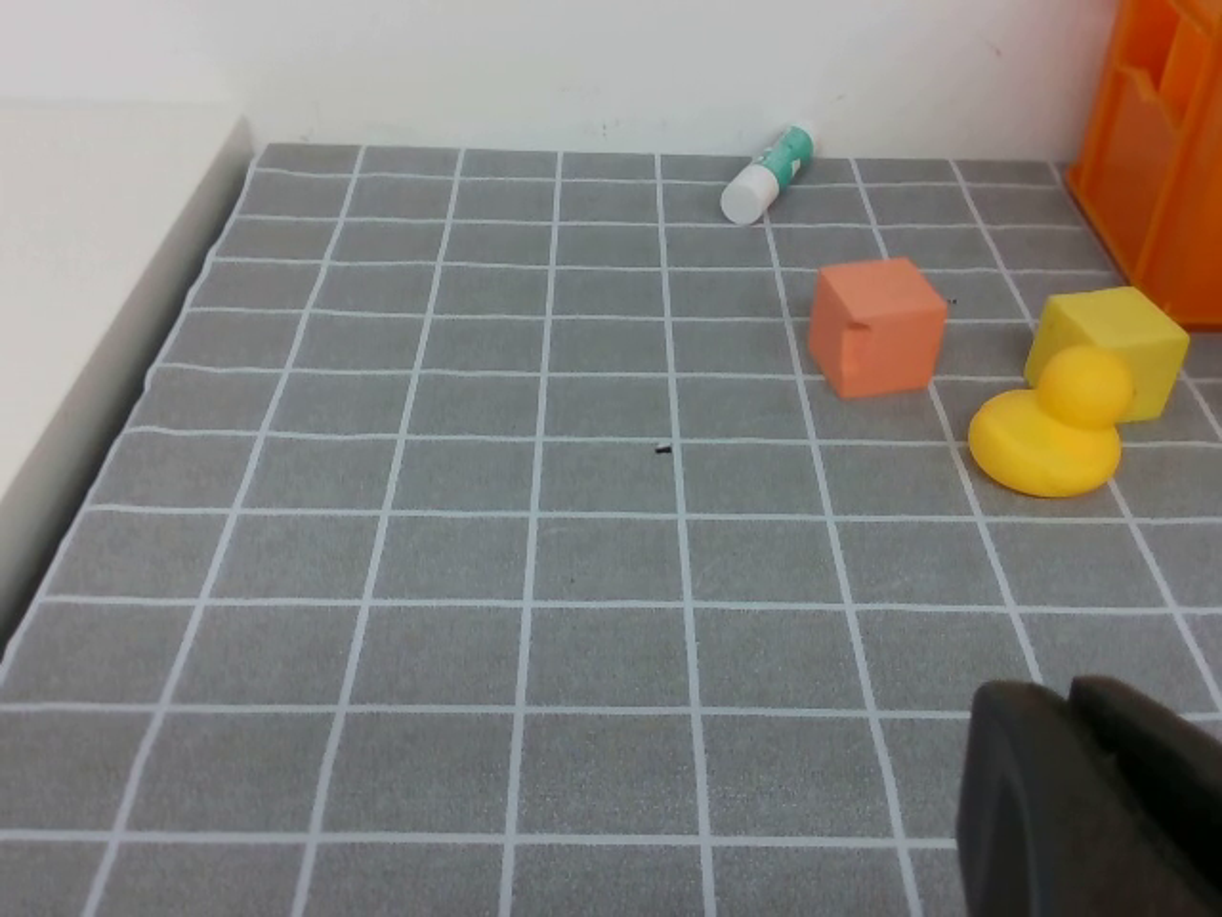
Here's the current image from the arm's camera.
Operator: Any idea how wide the yellow duck at [1045, 440] is? Tell me briefly.
Robot: The true width of the yellow duck at [1045, 440] is 3.8cm.
Operator: What would you say the width of the orange cube at [881, 316] is? Tell me briefly.
Robot: For the orange cube at [881, 316], the width is 5.1cm.
Operator: Estimate the distance between the camera and the orange cube at [881, 316]. Answer in a sentence.
Robot: The orange cube at [881, 316] appears at a camera distance of 40.8cm.
Operator: Checking: how far is the yellow duck at [1045, 440] from my camera right now? Tell me briefly.
Robot: The depth of the yellow duck at [1045, 440] is 38.2cm.
